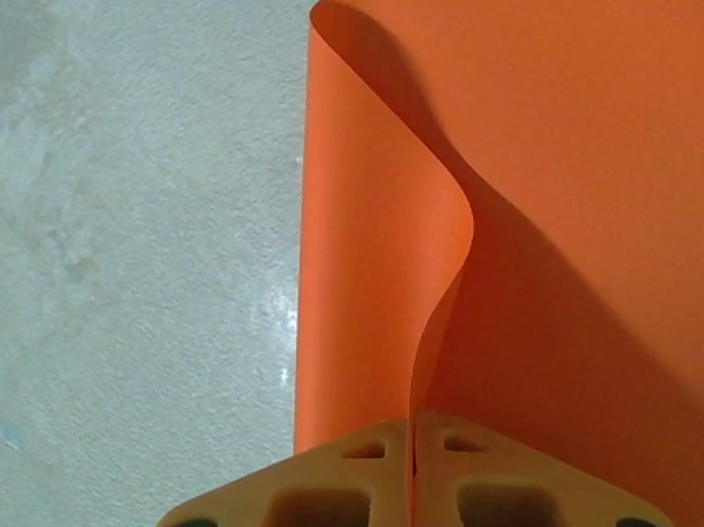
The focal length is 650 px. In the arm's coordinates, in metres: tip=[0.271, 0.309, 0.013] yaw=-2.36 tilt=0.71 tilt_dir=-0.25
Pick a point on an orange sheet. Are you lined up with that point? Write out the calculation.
Orange sheet: pixel (622, 221)
Going straight down, the gripper lands at: (418, 446)
Offset right in the image: about 0.030 m
Offset up in the image: about 0.031 m
Image right, in the arm's axes = (cos(yaw), sin(yaw)) = (cos(-2.36), sin(-2.36)) = (-0.710, -0.704)
Image up, in the arm's axes = (-sin(yaw), cos(yaw)) = (0.704, -0.710)
Move = offset right * image right + offset up * image up = 0.030 * (-0.710, -0.704) + 0.031 * (0.704, -0.710) = (0.001, -0.043) m
Goal = tip + move = (0.271, 0.309) + (0.001, -0.043) = (0.272, 0.266) m
Distance to move = sqrt(0.001^2 + (-0.043)^2) = 0.043 m
Lined up (within 0.02 m)? 0.043 >= 0.02, so no
